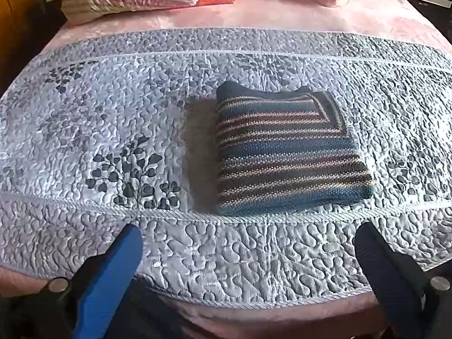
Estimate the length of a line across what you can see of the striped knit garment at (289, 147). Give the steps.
Real span ≈ 20.0 cm
Edge pixels: (218, 148), (354, 147)
Apparent span = √((354 - 218)² + (148 - 147)²) = 136 px
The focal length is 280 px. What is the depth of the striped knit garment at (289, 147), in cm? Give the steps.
Depth = focal length × real span / apparent span = 280 × 20.0 / 136 = 41.2 cm
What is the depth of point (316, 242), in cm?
35.8
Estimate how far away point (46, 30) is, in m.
1.745
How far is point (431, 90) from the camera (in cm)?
59.3
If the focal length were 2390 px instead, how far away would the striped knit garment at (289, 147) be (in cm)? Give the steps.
Depth = focal length × real span / apparent span = 2390 × 20.0 / 136 = 351.5 cm
